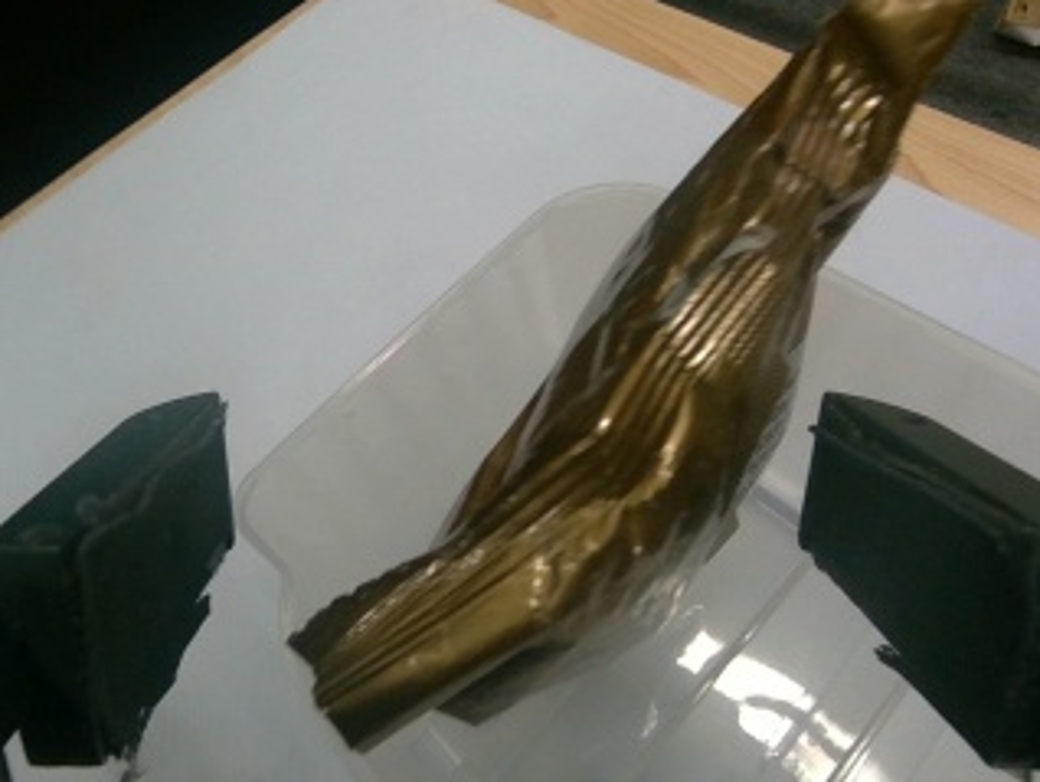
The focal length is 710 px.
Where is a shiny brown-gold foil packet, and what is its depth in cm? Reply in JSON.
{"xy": [590, 518], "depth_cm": 6.1}
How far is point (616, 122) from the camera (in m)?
0.312
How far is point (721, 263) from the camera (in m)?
0.066
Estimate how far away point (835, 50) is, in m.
0.067
